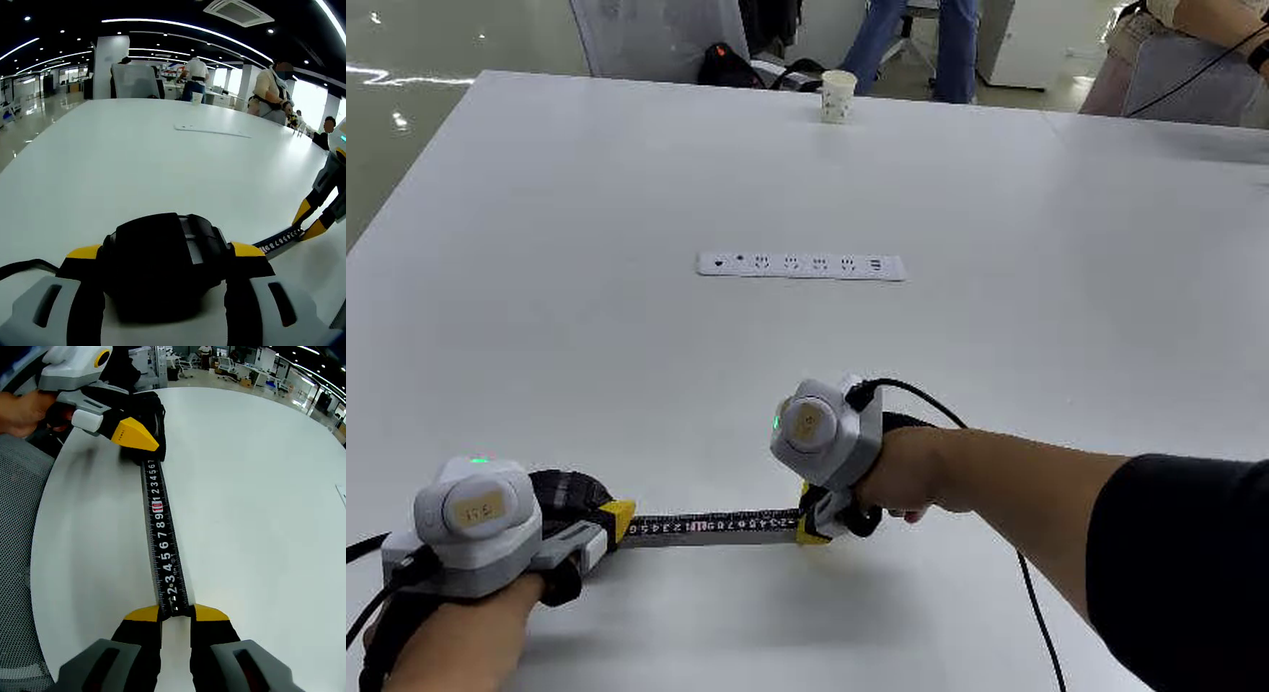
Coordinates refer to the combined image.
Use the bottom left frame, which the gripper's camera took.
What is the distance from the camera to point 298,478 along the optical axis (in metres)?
0.170

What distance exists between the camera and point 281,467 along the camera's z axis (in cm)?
17.8

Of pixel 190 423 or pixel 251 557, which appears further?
pixel 190 423

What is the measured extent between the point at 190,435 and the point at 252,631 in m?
0.258

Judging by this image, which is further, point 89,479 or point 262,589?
point 89,479

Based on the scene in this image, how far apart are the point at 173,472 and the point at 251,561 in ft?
0.423

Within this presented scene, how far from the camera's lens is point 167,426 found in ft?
0.720

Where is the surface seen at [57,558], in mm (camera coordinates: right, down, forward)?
(-138, 43, 138)

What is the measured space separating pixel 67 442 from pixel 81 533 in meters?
0.249

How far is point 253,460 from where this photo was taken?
0.181 metres

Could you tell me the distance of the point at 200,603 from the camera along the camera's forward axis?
11.7cm

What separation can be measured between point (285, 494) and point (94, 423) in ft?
0.789

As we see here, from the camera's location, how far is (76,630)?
10.5 cm

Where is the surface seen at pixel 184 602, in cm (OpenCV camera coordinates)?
(0.8, 6.1, 9.9)

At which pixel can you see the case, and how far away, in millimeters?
(151,406), 144 millimeters

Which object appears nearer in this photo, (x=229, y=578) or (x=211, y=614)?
(x=211, y=614)

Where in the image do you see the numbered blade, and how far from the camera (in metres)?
(162, 548), 0.120 metres

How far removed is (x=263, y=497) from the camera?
0.515 feet

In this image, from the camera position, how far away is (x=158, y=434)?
165 mm
